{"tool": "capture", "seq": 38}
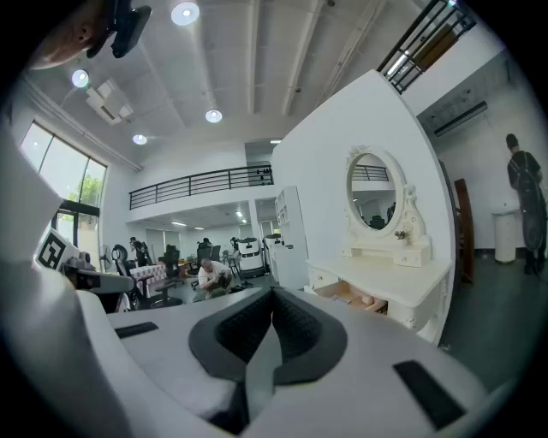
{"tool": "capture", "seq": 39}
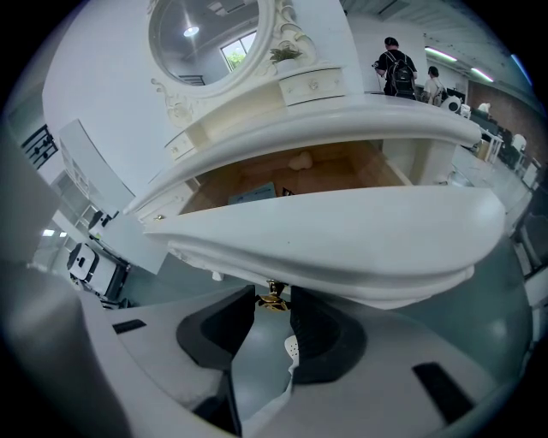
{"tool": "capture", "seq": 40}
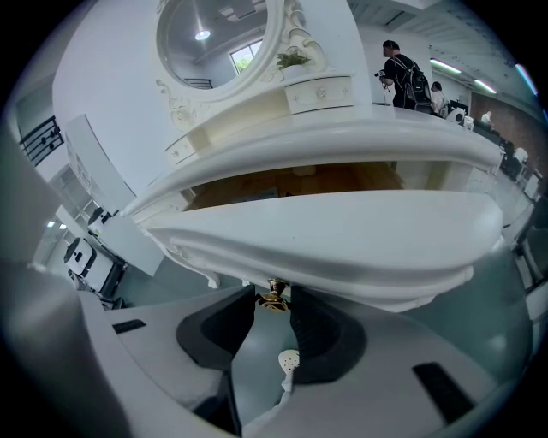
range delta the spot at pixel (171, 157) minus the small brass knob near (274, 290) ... 0.33 metres
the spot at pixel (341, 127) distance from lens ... 0.07 metres
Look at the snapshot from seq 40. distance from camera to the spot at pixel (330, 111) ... 0.24 metres
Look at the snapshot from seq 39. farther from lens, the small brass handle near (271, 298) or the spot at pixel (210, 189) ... the spot at pixel (210, 189)
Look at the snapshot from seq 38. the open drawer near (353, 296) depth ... 0.58 metres
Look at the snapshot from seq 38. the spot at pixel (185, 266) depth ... 3.66 metres
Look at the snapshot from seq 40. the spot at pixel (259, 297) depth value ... 0.10 metres
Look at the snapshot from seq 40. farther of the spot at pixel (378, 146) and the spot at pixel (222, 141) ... the spot at pixel (222, 141)
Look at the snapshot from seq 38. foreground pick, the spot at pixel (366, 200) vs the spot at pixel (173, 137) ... the spot at pixel (366, 200)
